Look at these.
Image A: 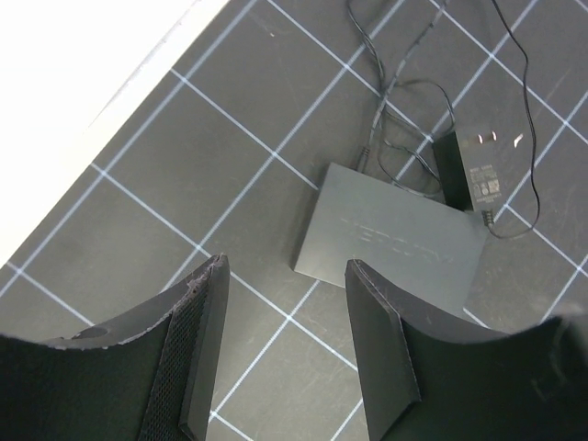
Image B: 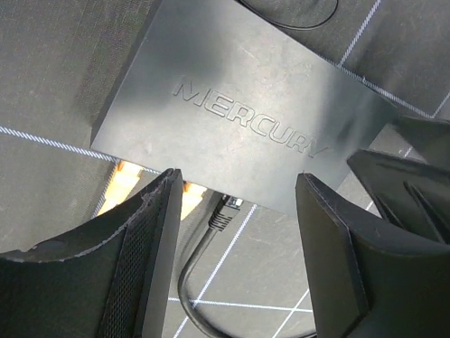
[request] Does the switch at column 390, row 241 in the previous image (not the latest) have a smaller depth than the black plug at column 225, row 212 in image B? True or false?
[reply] false
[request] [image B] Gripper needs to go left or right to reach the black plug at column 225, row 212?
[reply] left
